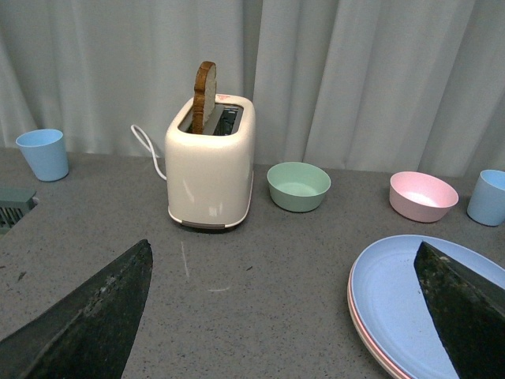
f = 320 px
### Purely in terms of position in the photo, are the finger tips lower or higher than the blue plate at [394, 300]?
In the photo, the finger tips appear higher than the blue plate at [394, 300].

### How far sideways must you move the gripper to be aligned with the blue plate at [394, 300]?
Looks like 0.179 m right.

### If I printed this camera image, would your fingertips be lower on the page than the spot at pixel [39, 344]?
No.

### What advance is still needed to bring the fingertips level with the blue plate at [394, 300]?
0.208 m along the approach axis.

